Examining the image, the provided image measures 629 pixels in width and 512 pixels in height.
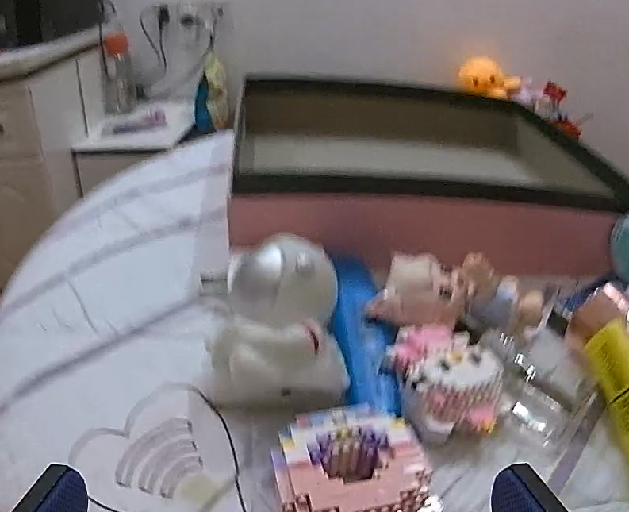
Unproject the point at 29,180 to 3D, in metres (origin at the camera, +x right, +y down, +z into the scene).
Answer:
(-0.723, -0.217, 1.099)

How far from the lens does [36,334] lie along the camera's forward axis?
21.1 cm

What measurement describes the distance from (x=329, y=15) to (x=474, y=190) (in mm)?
1295

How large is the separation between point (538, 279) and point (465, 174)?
148mm

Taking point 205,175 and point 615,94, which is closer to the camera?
point 205,175

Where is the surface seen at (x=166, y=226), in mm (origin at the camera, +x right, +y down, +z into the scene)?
(-94, -20, 302)

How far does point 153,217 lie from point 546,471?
0.27 metres

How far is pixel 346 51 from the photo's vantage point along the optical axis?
55.66 inches

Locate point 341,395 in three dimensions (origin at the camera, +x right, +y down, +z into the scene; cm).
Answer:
(1.1, 5.5, 18.7)

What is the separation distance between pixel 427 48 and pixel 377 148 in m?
1.14

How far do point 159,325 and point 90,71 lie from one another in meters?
1.31

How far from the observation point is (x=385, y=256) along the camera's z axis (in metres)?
0.28

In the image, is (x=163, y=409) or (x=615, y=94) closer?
(x=163, y=409)

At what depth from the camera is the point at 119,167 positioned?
1238 millimetres

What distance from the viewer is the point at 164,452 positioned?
16.3 centimetres

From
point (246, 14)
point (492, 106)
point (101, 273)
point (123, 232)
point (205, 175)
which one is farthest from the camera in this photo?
point (246, 14)

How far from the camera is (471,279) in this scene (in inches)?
8.73

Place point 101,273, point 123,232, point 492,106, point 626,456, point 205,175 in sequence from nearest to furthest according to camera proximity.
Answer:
1. point 626,456
2. point 101,273
3. point 123,232
4. point 205,175
5. point 492,106

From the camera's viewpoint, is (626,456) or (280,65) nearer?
(626,456)

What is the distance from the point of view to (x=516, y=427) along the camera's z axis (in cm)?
18.5

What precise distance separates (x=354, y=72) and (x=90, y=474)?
1.46 metres

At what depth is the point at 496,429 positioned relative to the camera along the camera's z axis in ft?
0.60

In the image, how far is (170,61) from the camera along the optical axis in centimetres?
143.7
